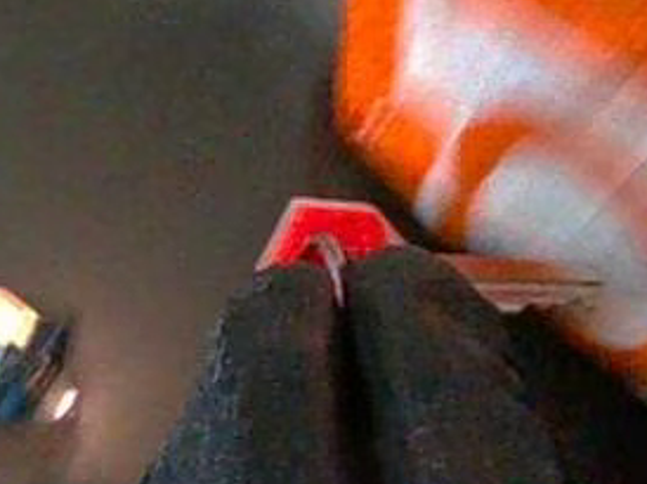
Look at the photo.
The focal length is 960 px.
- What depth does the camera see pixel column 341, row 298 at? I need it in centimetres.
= 9.0
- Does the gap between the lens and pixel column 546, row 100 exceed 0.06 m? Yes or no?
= yes
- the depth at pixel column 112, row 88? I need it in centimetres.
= 17.3
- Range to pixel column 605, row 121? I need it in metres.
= 0.134
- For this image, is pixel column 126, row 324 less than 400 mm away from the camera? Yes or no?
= yes
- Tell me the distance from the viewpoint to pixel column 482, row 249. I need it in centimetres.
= 16.6
